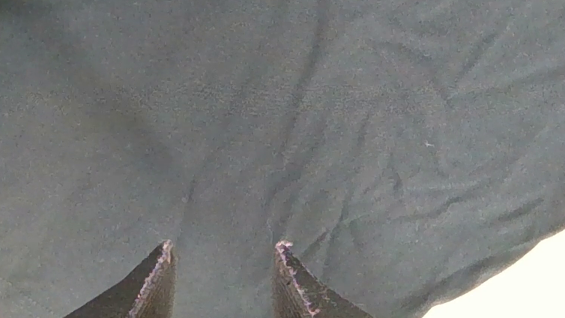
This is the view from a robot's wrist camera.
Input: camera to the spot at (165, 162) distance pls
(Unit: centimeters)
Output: 21.2 cm
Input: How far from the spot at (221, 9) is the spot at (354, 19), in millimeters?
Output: 54 mm
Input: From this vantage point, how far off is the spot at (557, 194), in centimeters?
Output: 25.7 cm
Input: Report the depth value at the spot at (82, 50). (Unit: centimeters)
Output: 18.7 cm
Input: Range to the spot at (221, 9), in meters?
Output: 0.191 m
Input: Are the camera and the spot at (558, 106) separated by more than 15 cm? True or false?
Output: true
